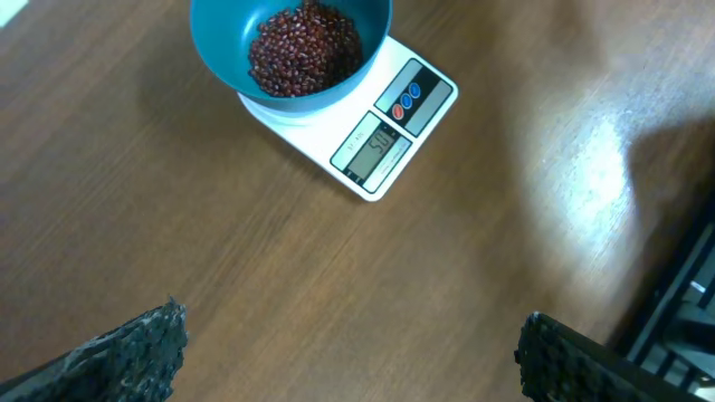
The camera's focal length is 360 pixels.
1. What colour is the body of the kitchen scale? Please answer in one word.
White
2. Say whether I should move up or down, in my camera's view, to point at the bowl at pixel (292, 50).
Up
3. The gripper needs to line up with the bowl at pixel (292, 50); what side-to-side move does that take?
0.065m to the left
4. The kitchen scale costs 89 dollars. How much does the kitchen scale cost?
89 dollars
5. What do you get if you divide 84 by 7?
Dividing 84 by 7 gives 12.
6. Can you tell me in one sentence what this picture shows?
A bowl of small dark red beans sits on a kitchen scale on a wooden surface, with two dark gripper fingers at the bottom edge.
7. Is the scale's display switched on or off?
Switched on
